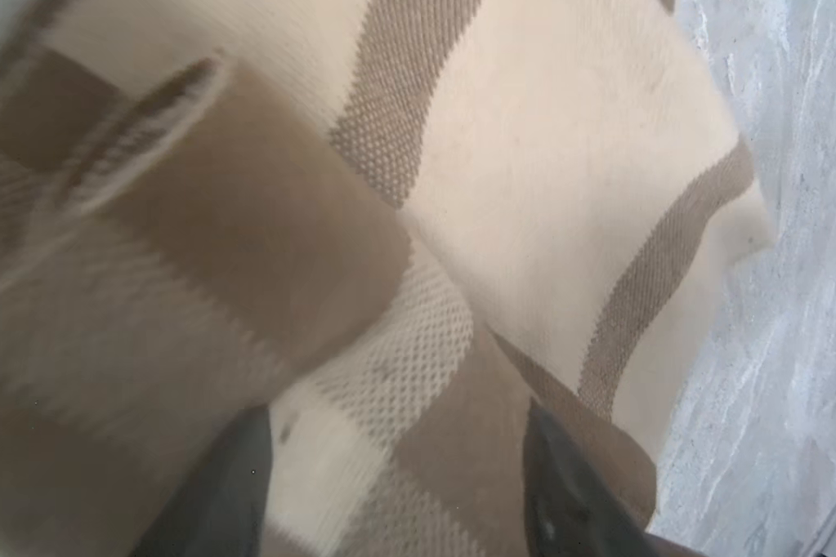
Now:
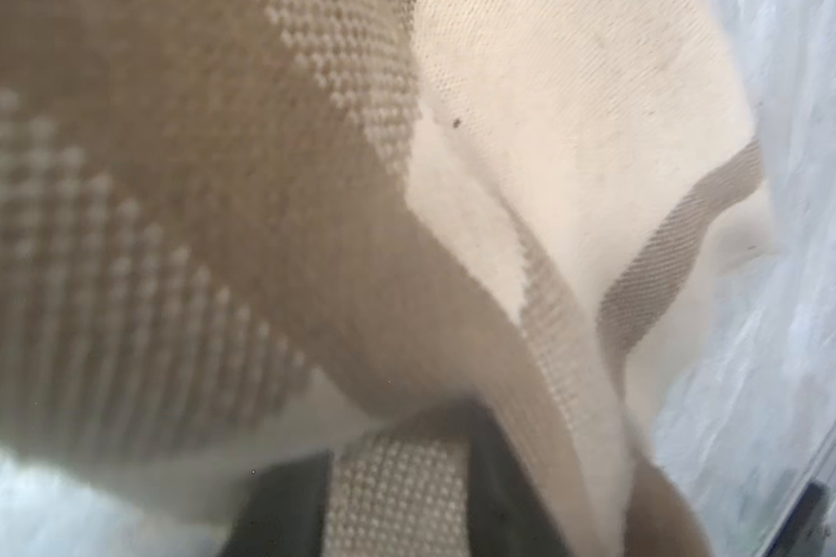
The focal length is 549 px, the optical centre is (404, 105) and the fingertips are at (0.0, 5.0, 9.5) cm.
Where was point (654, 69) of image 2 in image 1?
[643, 90]
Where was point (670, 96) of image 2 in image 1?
[659, 111]
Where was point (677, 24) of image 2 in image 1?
[660, 54]
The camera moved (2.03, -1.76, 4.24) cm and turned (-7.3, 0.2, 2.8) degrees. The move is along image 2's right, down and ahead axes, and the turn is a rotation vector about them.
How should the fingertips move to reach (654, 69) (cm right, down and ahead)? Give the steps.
Match in image 1: (643, 90)
Lens distortion: small, but non-square pixels can throw off triangulation
Depth ≈ 19.5 cm
Right of the camera = (x − centre x) × depth / focal length = (654 − 404) × 19.5 / 549 = 8.9 cm
Down from the camera = (y − centre y) × depth / focal length = (69 − 105) × 19.5 / 549 = -1.3 cm
From the fingertips = (right, down, depth) − fingertips = (8.9, -1.3, 19.5) − (0.0, 5.0, 9.5) = (8.9, -6.3, 10.0) cm
Is that point where the fingertips would close? no
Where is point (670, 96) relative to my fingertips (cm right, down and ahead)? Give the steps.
Match in image 1: (659, 111)
Lens distortion: small, but non-square pixels can throw off triangulation
Depth ≈ 20.4 cm
Right of the camera = (x − centre x) × depth / focal length = (670 − 404) × 20.4 / 549 = 9.9 cm
Down from the camera = (y − centre y) × depth / focal length = (96 − 105) × 20.4 / 549 = -0.3 cm
From the fingertips = (right, down, depth) − fingertips = (9.9, -0.3, 20.4) − (0.0, 5.0, 9.5) = (9.9, -5.3, 10.9) cm
Is that point where the fingertips would close? no
